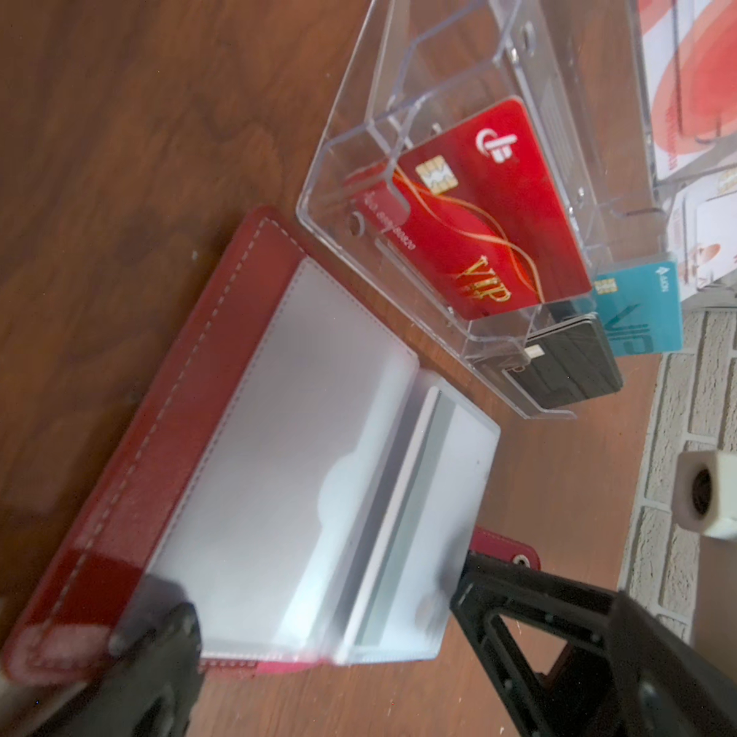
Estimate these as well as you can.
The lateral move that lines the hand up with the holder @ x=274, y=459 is 3.3 centimeters to the left.
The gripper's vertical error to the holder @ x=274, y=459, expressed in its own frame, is 2.4 centimeters up.
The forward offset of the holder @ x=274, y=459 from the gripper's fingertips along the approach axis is 2.6 centimeters.
